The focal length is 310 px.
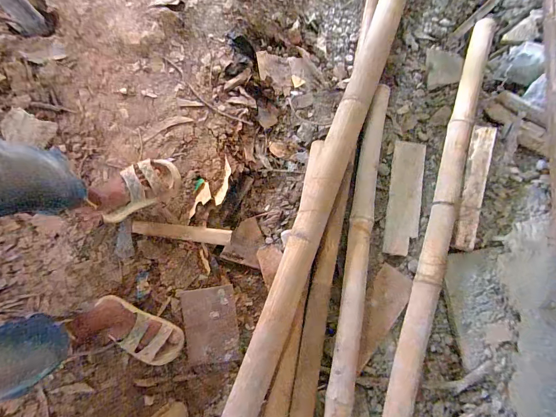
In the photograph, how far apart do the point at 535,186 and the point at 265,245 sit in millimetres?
846

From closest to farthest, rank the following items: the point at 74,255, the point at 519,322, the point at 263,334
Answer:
the point at 263,334, the point at 519,322, the point at 74,255

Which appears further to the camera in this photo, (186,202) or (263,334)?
(186,202)

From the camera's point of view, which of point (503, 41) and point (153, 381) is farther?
point (503, 41)

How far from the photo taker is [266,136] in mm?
1017

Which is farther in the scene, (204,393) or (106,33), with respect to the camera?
(106,33)

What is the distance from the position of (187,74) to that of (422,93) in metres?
0.813

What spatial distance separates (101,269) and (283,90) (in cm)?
82.0

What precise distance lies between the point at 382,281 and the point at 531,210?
0.498 metres

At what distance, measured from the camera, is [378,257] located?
90.6 cm

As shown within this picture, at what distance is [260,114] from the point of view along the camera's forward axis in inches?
40.18

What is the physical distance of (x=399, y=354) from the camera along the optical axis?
0.838 metres

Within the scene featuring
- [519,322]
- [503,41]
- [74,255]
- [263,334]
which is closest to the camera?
[263,334]

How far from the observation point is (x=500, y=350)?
2.620ft

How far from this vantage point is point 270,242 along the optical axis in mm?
931

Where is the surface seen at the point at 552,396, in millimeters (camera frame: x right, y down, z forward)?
(682, 467, 763)

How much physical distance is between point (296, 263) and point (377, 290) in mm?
270

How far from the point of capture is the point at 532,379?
2.563 feet

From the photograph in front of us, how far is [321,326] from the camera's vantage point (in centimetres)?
84.7

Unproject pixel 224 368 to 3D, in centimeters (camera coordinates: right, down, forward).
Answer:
(-14.7, 43.9, 84.0)

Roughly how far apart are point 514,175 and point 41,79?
1.569m

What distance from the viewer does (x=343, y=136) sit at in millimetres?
875

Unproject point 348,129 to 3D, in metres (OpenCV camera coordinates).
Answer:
(0.202, -0.225, 0.878)
